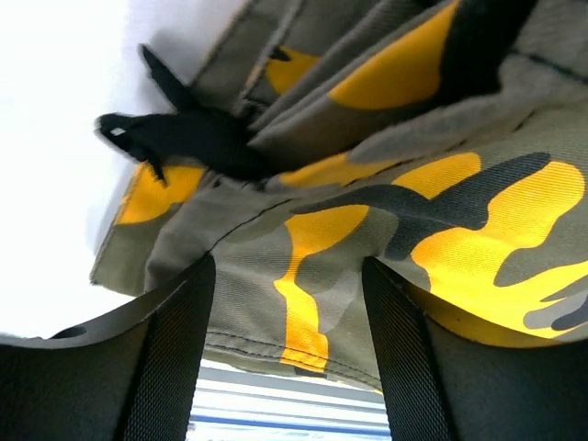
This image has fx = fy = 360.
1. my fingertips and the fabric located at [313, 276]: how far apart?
~0.013 m
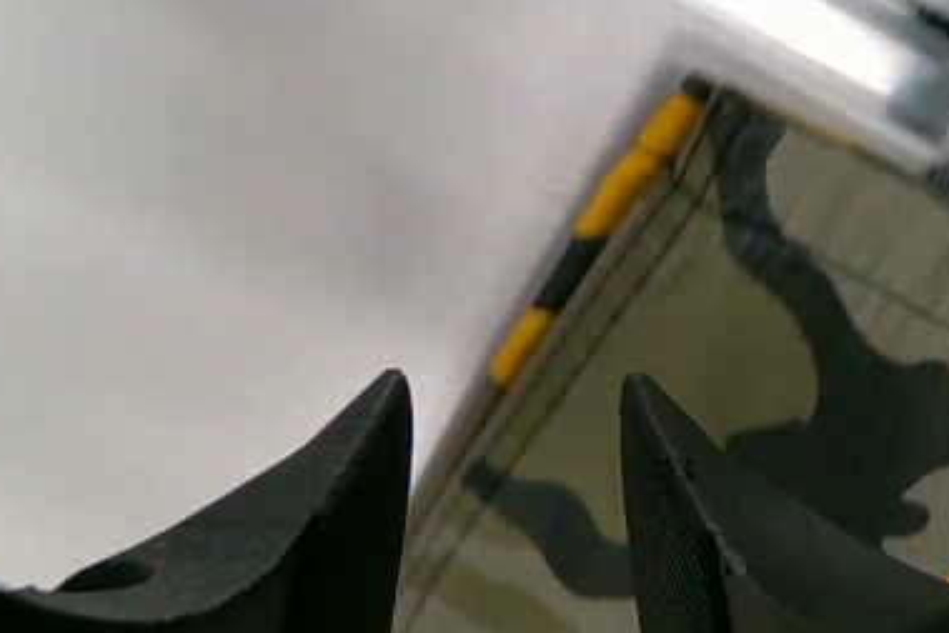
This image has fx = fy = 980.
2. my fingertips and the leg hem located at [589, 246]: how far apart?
~0.071 m
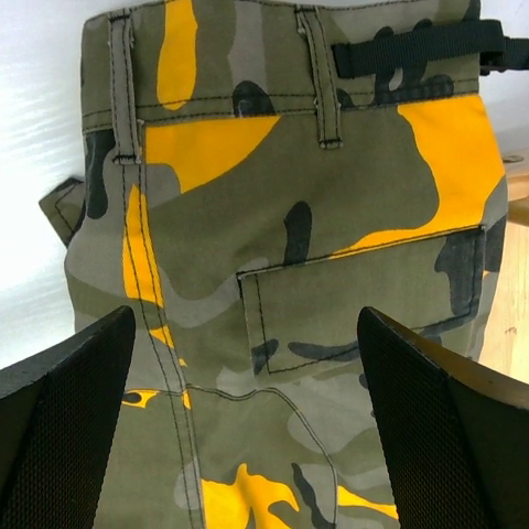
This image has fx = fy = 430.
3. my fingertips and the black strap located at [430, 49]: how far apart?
~0.148 m
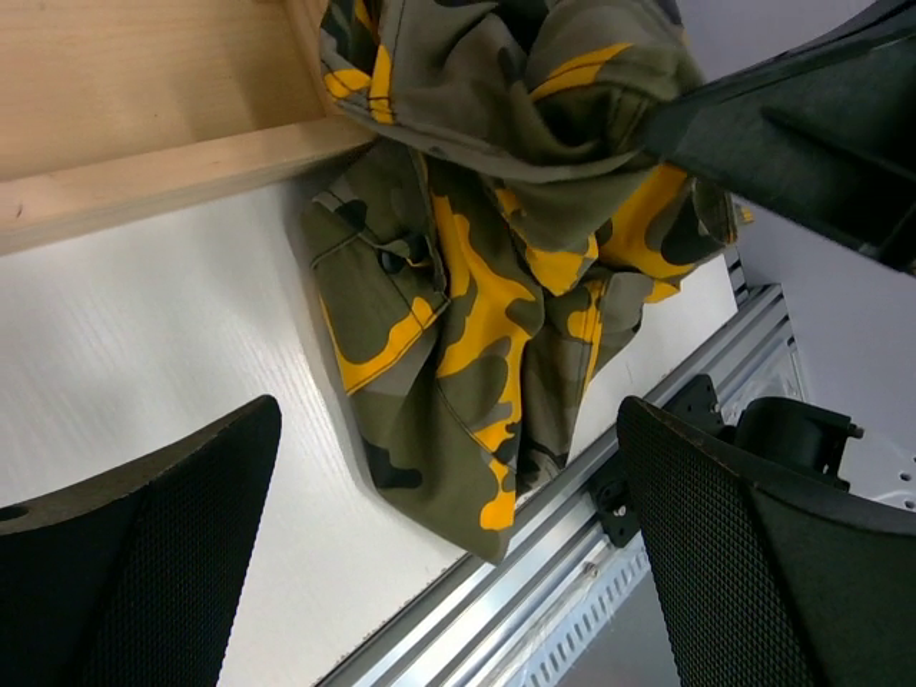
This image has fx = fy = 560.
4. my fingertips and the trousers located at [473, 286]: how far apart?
~0.176 m
